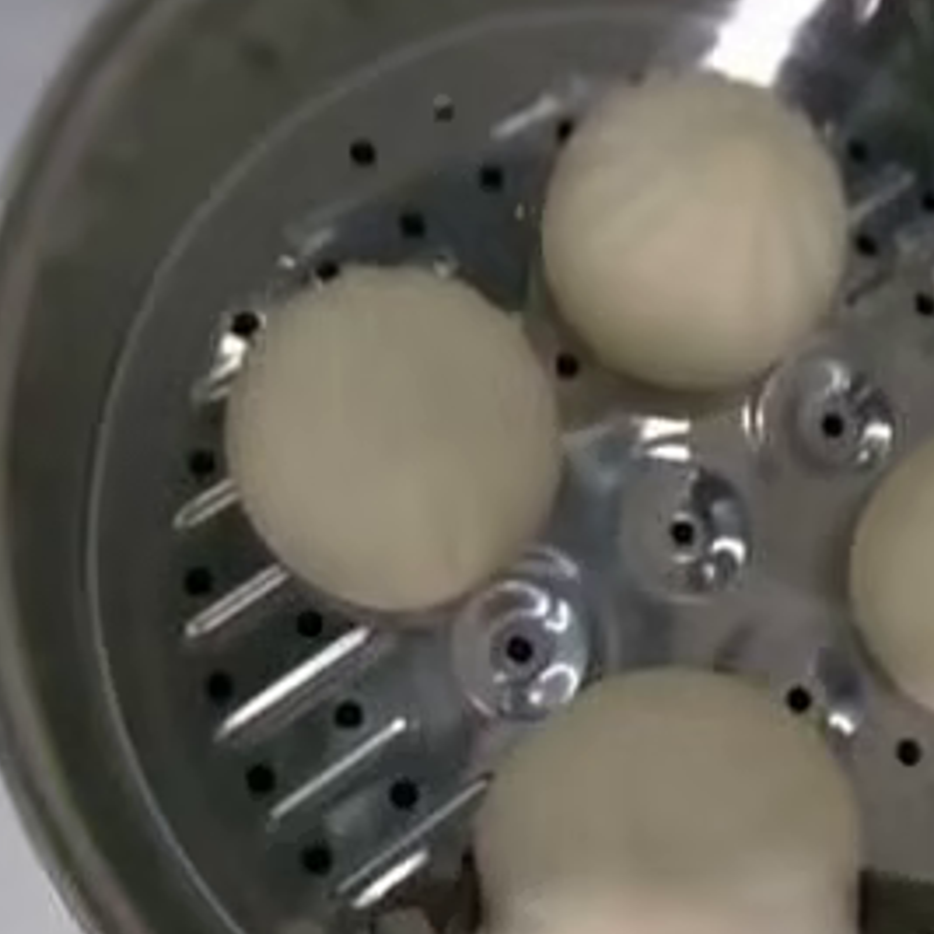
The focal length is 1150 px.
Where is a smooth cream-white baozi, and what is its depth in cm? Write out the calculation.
Position in the image: (697, 215)
Edge pixels: (694, 75), (694, 390)
Apparent size = 390 − 75 = 315 px
Actual size ≈ 7.1 cm
Depth = focal length × actual size ÷ apparent size = 1150 × 7.1 ÷ 315 = 25.9 cm
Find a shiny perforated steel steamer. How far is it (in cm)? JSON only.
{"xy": [309, 124], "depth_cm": 28.4}
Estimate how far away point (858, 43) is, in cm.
30.1
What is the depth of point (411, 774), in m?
0.268
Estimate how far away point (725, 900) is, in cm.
22.4
